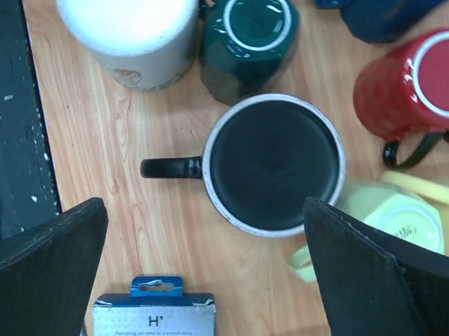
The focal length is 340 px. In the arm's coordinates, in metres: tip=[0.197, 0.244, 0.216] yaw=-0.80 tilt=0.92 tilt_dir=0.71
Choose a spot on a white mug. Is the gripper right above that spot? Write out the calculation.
White mug: at (130, 17)
Where the gripper would land: (190, 193)
Gap right in the picture ~ -0.041 m
Gap up in the picture ~ 0.125 m
Picture right, in the arm's axes = (cos(yaw), sin(yaw)) = (cos(-0.80), sin(-0.80)) = (0.697, -0.717)
Picture up, in the arm's axes = (-sin(yaw), cos(yaw)) = (0.717, 0.697)
Move = gap right * picture right + gap up * picture up = -0.041 * (0.697, -0.717) + 0.125 * (0.717, 0.697) = (0.061, 0.117) m
Goal = tip + move = (0.197, 0.244) + (0.061, 0.117) = (0.258, 0.361) m
Distance to move = sqrt(0.061**2 + 0.117**2) = 0.132 m
Lined up (within 0.02 m)? 0.132 >= 0.02, so no
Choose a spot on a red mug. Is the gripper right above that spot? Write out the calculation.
Red mug: at (424, 88)
Where the gripper would land: (190, 193)
Gap right in the picture ~ 0.187 m
Gap up in the picture ~ 0.085 m
Picture right, in the arm's axes = (cos(yaw), sin(yaw)) = (cos(-0.80), sin(-0.80)) = (0.697, -0.717)
Picture up, in the arm's axes = (-sin(yaw), cos(yaw)) = (0.717, 0.697)
Move = gap right * picture right + gap up * picture up = 0.187 * (0.697, -0.717) + 0.085 * (0.717, 0.697) = (0.191, -0.075) m
Goal = tip + move = (0.197, 0.244) + (0.191, -0.075) = (0.388, 0.169) m
Distance to move = sqrt(0.191**2 + (-0.075)**2) = 0.205 m
Lined up (within 0.02 m)? 0.205 >= 0.02, so no
